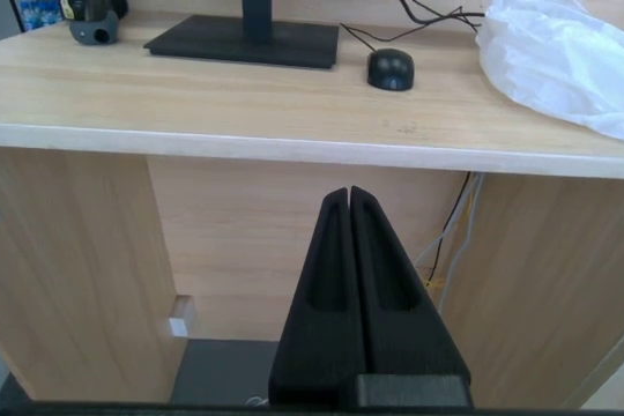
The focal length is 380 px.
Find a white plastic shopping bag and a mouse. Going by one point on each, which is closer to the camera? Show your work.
White plastic shopping bag: at (598, 79), depth ≈ 32.5 cm
Mouse: at (390, 62), depth ≈ 38.9 cm
Comparison: 32.5 < 38.9
Closer: white plastic shopping bag
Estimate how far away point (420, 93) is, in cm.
38.8
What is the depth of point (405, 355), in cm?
6.6
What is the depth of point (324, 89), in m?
0.377
